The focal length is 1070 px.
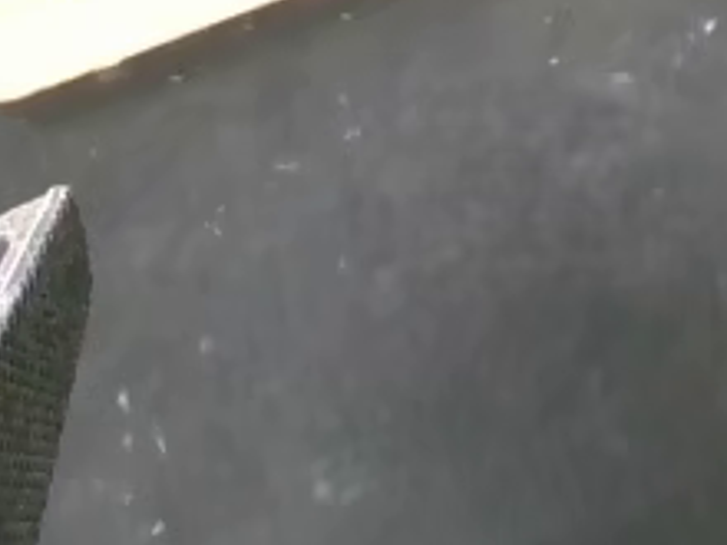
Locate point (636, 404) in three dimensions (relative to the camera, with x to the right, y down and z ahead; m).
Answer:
(0.110, 0.053, 0.428)

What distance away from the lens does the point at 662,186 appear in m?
0.471

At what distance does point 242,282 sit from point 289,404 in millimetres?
63

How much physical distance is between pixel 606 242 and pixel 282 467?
0.168m

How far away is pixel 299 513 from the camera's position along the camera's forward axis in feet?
1.404

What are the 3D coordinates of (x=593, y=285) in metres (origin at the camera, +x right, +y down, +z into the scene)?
(0.098, 0.005, 0.454)

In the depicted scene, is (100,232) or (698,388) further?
(100,232)

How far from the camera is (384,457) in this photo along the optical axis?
433mm

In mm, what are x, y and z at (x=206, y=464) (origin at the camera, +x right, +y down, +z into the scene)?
(-64, 78, 443)

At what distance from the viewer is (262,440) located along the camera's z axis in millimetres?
444

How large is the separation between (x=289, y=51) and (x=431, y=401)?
19.8 cm

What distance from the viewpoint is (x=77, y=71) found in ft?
1.774

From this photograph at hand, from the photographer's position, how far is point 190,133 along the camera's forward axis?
51.7 cm

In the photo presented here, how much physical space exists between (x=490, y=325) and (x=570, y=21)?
6.54 inches

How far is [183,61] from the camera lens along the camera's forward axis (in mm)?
538

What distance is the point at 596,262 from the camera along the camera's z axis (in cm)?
45.8

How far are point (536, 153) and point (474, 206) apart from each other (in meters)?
0.040

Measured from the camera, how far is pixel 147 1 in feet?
1.698

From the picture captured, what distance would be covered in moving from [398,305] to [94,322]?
136 millimetres
